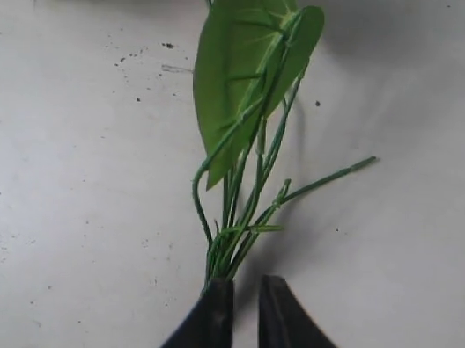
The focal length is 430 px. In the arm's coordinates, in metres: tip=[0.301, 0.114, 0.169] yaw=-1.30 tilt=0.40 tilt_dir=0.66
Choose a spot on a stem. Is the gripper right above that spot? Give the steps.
Stem: at (233, 238)
Where the gripper would land: (285, 240)
Gap right in the image ≈ -0.029 m
Gap up in the image ≈ 0.005 m
Image right, in the arm's axes = (cos(yaw), sin(yaw)) = (cos(-1.30), sin(-1.30)) = (0.267, -0.964)
Image up, in the arm's axes = (-sin(yaw), cos(yaw)) = (0.964, 0.267)
Move = gap right * image right + gap up * image up = -0.029 * (0.267, -0.964) + 0.005 * (0.964, 0.267) = (-0.003, 0.029) m
Goal = tip + move = (0.301, 0.114) + (-0.003, 0.029) = (0.298, 0.143) m
Distance to move = sqrt((-0.003)^2 + 0.029^2) = 0.029 m
Lined up (within 0.02 m)? 0.029 >= 0.02, so no
